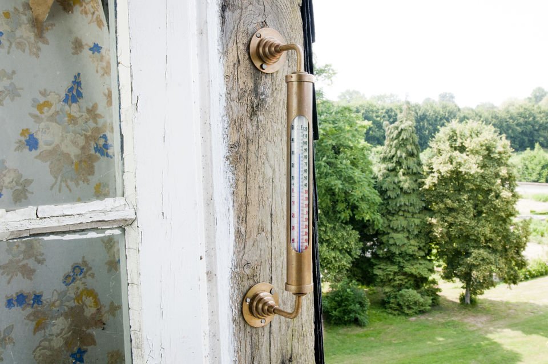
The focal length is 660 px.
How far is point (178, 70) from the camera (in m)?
0.719
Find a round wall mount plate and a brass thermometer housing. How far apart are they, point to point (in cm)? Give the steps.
Round wall mount plate: pixel (256, 53), depth ≈ 79.7 cm
Brass thermometer housing: pixel (297, 108), depth ≈ 73.8 cm
Offset in the image plane ≈ 8.7 cm
Depth offset = 79.7 - 73.8 = 5.9 cm
Total distance = √(offset in the image plane² + depth offset²) = √(8.7² + 5.9²) = 10.5 cm
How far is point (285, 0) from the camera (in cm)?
85.3
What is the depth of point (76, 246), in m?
0.713
